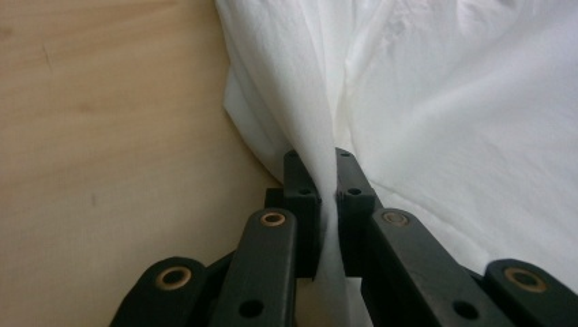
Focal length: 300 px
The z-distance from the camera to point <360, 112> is 0.126 m.
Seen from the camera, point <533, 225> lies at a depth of 0.120 m.
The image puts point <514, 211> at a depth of 0.115 m.
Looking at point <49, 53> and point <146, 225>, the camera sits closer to point <146, 225>.
